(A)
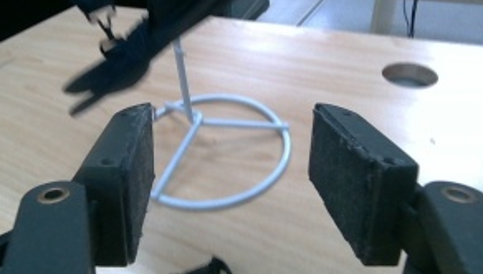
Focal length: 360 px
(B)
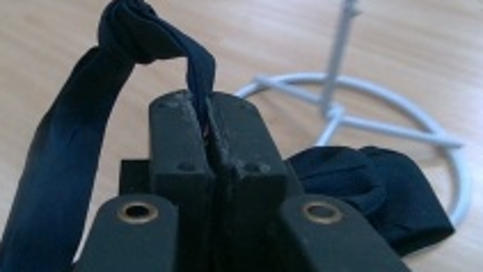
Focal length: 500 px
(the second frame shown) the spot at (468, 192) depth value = 27 cm.
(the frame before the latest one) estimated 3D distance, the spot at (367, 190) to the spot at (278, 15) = 213 cm.
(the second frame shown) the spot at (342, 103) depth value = 32 cm.
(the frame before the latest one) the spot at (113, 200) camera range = 7 cm.
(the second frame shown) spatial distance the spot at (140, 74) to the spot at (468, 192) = 20 cm.
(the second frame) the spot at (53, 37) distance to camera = 35 cm.
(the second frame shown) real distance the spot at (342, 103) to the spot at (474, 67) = 11 cm.
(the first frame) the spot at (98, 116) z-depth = 34 cm.
